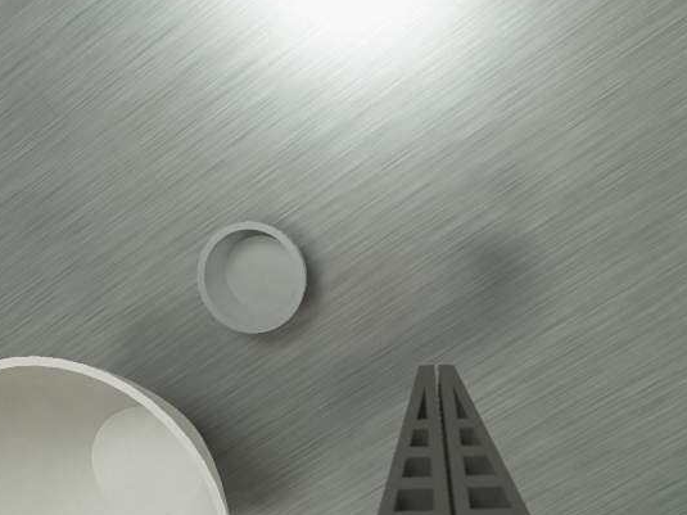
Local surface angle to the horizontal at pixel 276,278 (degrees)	0
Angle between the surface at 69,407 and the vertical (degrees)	33
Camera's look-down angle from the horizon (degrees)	75
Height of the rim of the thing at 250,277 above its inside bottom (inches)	0.7
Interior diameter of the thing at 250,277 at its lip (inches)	2.1
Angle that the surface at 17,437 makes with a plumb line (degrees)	32
